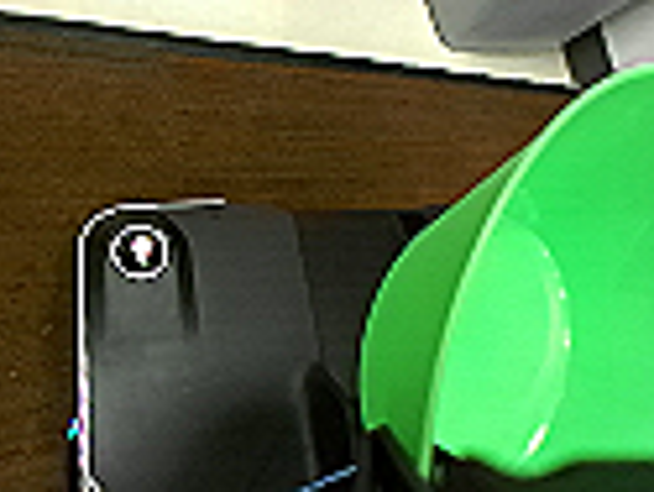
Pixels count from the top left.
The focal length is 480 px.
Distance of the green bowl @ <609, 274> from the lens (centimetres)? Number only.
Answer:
19.7
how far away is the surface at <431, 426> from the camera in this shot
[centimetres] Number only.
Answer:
11.0
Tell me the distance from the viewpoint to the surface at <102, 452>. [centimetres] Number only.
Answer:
40.0
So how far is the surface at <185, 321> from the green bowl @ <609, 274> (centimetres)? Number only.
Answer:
37.3
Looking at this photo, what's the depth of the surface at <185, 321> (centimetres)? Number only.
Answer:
46.2
